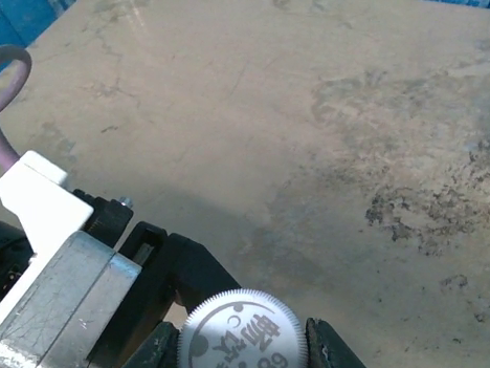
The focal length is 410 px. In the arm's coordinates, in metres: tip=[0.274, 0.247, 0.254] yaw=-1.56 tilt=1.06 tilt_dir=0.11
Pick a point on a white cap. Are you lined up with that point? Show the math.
White cap: at (243, 346)
Where the gripper would land, going straight down: (244, 343)
Offset right in the picture: about 0.001 m
Offset up in the picture: about -0.002 m
Picture right, in the arm's axes = (cos(yaw), sin(yaw)) = (cos(-1.56), sin(-1.56)) = (0.011, -1.000)
Picture up, in the arm's axes = (-sin(yaw), cos(yaw)) = (1.000, 0.011)
Move = offset right * picture right + offset up * picture up = 0.001 * (0.011, -1.000) + (-0.002) * (1.000, 0.011) = (-0.002, -0.001) m
New position = tip + move = (0.274, 0.247) + (-0.002, -0.001) = (0.272, 0.246) m
Distance to move = sqrt((-0.002)^2 + (-0.001)^2) = 0.002 m
Lined up (within 0.02 m)? 0.002 < 0.02, so yes
